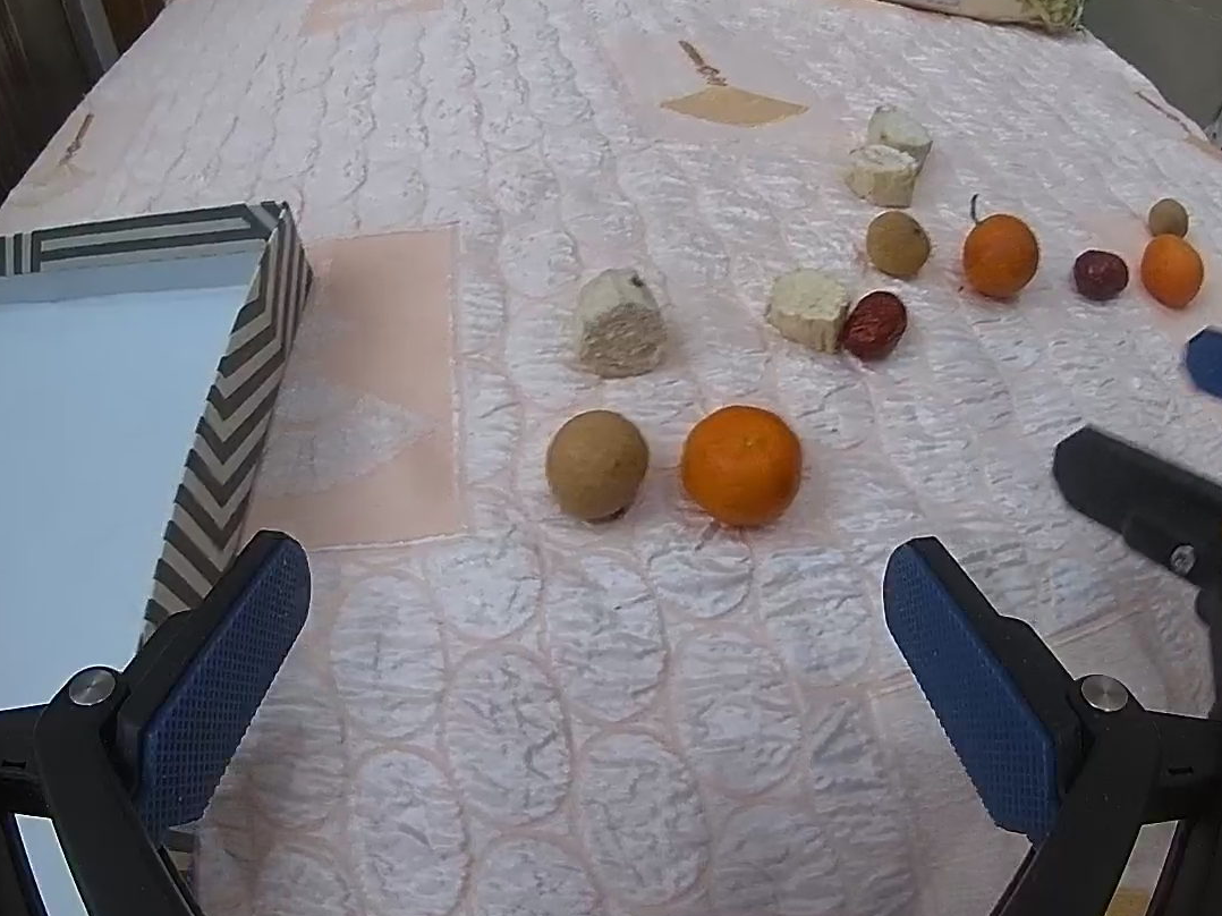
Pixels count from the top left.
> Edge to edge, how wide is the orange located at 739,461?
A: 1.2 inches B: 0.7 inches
A
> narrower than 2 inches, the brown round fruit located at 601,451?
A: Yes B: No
A
